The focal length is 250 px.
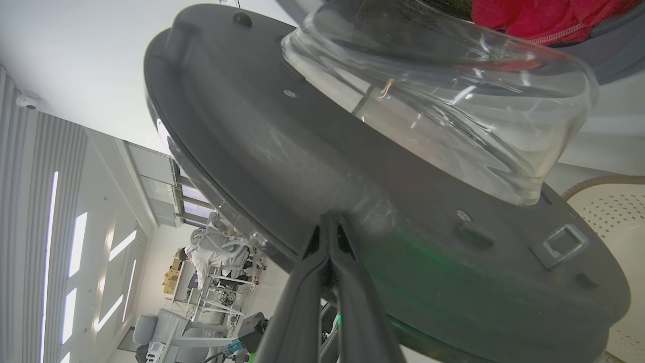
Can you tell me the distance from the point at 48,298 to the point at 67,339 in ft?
3.05

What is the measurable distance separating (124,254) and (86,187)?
1.77 metres

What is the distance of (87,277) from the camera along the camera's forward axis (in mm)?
3450

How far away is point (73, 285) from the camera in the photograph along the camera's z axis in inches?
126.03

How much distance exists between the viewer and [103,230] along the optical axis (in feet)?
11.83

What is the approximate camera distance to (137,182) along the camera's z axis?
13.467 feet

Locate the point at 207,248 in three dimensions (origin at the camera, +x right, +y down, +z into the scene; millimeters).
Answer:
(-1450, 584, 3126)

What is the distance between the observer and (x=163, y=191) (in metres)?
4.36

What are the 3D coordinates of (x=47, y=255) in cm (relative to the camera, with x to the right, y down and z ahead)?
(-310.2, 59.8, 264.9)

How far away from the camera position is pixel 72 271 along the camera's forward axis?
3.13 m

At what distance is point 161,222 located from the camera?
5146mm

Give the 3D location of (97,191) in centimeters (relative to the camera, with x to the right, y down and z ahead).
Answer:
(-305.3, -15.5, 326.9)

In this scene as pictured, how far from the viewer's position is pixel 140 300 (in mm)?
4963

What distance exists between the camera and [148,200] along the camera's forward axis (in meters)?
4.67
